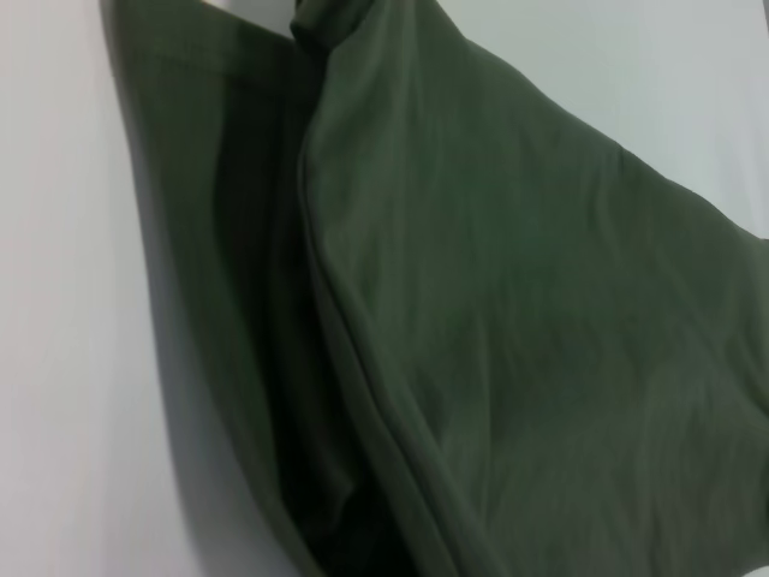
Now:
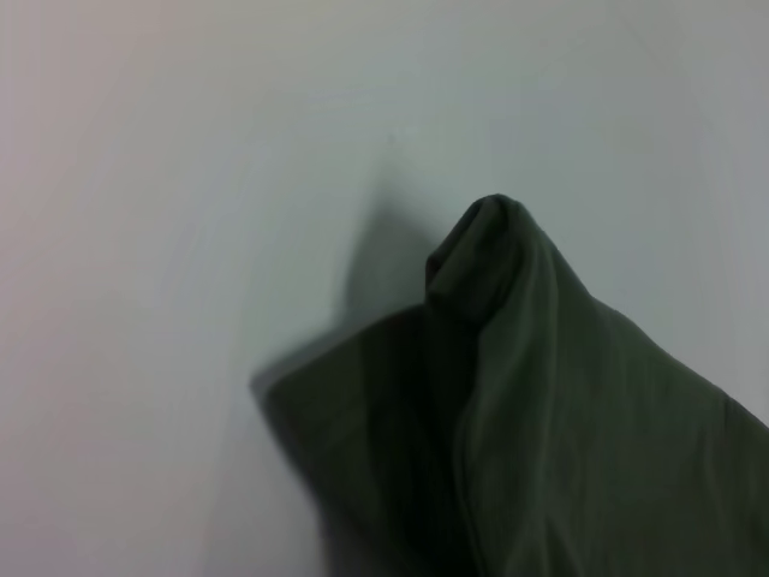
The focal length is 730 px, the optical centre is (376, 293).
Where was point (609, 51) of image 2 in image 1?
out of view
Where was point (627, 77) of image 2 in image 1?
out of view
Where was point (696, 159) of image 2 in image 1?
out of view
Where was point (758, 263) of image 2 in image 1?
[657, 32]
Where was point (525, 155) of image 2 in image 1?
out of view
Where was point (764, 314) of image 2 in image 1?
[662, 81]
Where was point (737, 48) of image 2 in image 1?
out of view
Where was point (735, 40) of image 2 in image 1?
out of view
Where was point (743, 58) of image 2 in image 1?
out of view
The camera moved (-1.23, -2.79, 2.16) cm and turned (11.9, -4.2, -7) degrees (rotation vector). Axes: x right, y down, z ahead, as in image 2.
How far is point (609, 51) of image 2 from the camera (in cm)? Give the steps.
Match in image 1: out of view, so can't triangulate
Estimated depth ~ 40.1 cm
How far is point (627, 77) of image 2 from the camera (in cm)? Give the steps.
Match in image 1: out of view, so can't triangulate
Estimated depth ~ 41.2 cm
